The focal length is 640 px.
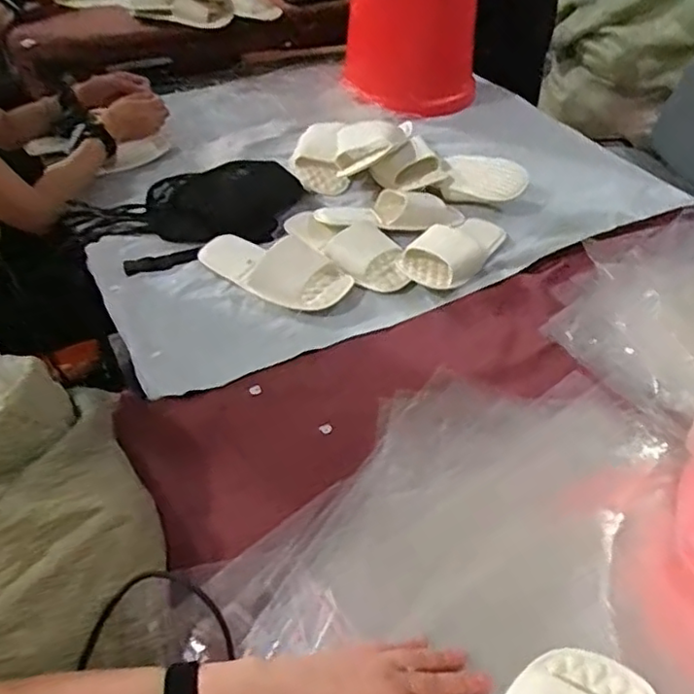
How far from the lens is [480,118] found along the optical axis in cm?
133.7

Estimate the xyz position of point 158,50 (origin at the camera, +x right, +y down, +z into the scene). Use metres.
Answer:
(-0.432, -0.681, 1.469)

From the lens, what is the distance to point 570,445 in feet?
2.213

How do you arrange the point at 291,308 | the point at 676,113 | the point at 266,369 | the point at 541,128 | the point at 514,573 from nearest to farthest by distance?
1. the point at 514,573
2. the point at 266,369
3. the point at 291,308
4. the point at 541,128
5. the point at 676,113

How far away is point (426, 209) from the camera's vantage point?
101.7 centimetres

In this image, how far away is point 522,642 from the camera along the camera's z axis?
53.7cm

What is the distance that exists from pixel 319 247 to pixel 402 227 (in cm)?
14.8

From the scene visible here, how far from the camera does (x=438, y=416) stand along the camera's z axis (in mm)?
729

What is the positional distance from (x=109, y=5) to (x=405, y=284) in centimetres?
109.9

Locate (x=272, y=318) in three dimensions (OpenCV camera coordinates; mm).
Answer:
(-101, -39, 873)

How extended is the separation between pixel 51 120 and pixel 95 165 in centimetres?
16.8

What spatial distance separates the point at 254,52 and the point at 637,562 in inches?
56.34

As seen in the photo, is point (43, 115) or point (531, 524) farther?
point (43, 115)

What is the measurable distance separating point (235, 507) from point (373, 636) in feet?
0.604

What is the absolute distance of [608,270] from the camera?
93.5 centimetres

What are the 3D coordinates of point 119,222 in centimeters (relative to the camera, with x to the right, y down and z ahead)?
(-36.1, -19.8, 101.5)

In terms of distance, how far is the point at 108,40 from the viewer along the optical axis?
138.4cm

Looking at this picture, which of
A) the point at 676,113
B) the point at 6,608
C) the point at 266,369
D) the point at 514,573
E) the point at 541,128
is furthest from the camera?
the point at 676,113

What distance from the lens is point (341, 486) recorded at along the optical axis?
26.13 inches

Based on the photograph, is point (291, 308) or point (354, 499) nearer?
point (354, 499)

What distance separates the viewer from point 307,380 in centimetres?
79.2

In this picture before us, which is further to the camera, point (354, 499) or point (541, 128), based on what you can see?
point (541, 128)

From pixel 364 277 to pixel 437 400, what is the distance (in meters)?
0.259
